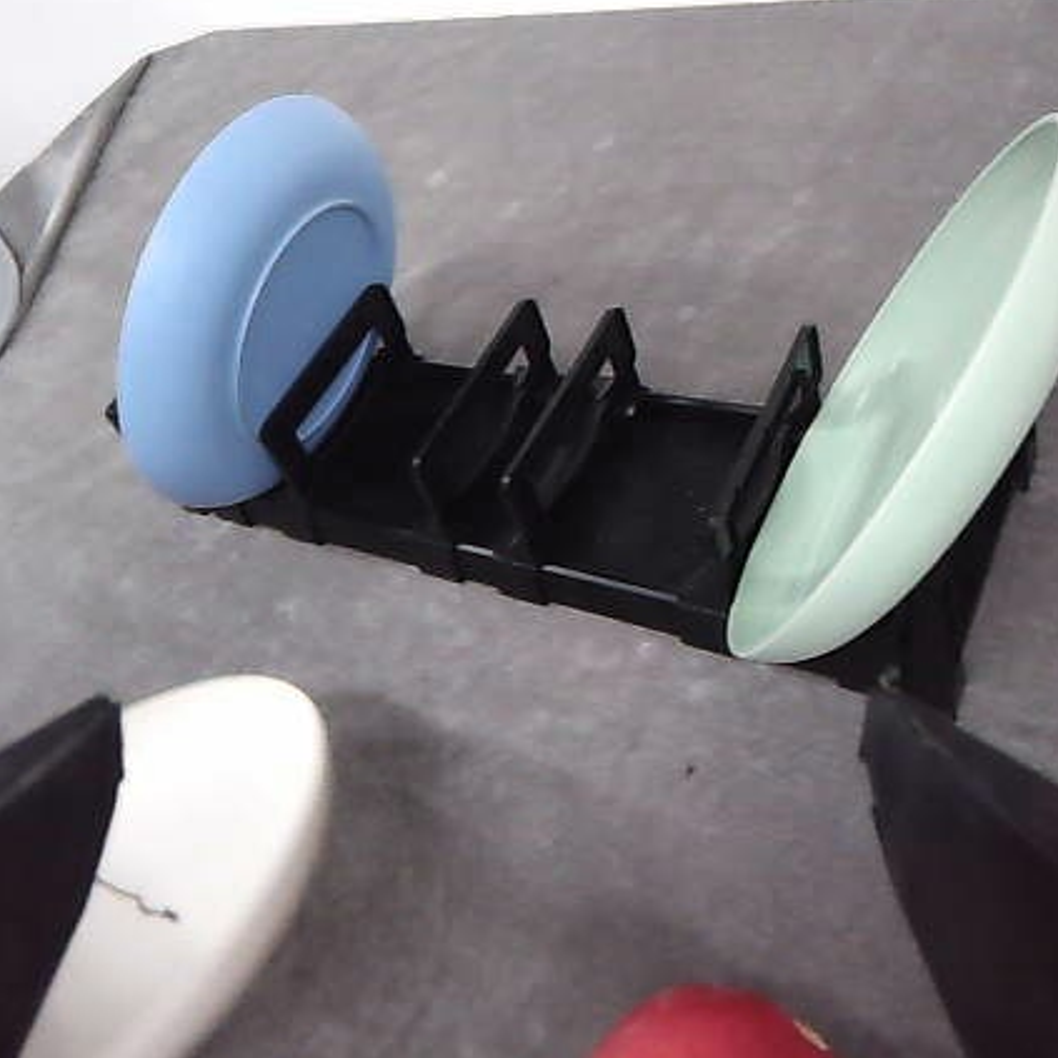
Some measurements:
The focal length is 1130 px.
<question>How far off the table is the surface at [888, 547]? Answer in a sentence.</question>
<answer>Its height is 0.130 metres.</answer>
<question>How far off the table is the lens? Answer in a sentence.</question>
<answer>It's 0.387 metres up.</answer>
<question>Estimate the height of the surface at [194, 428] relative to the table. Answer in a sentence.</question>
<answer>It's 0.106 metres up.</answer>
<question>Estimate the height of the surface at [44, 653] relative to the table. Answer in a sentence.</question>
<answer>Its height is 0.000 metres.</answer>
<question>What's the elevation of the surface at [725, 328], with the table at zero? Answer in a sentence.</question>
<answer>It's 0.000 metres up.</answer>
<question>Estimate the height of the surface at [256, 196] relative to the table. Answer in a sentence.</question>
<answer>Its height is 0.171 metres.</answer>
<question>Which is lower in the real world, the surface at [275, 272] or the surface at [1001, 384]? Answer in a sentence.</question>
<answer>The surface at [275, 272] is lower.</answer>
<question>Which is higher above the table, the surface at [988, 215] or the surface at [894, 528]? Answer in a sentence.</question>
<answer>It's the surface at [894, 528].</answer>
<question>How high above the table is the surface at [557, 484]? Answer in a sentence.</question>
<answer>Its height is 0.031 metres.</answer>
